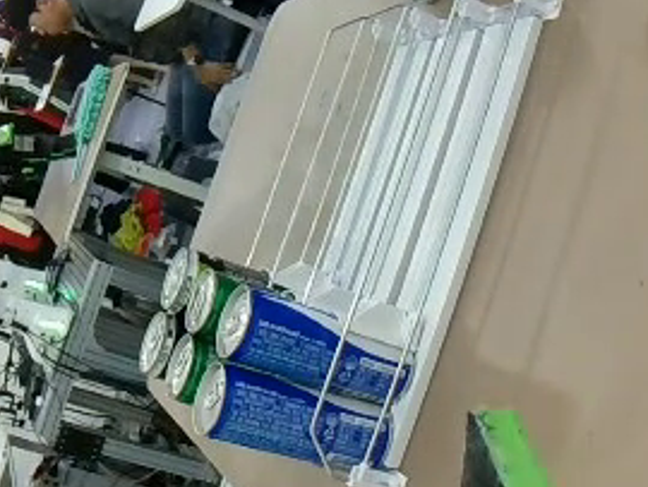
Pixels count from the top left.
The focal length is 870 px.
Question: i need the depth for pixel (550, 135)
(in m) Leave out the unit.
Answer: 0.574

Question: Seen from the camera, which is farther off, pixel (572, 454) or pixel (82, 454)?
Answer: pixel (82, 454)

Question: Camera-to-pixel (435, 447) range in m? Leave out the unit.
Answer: 0.577

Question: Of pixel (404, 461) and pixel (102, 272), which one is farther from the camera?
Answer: pixel (102, 272)

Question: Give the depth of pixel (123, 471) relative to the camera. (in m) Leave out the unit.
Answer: 3.530

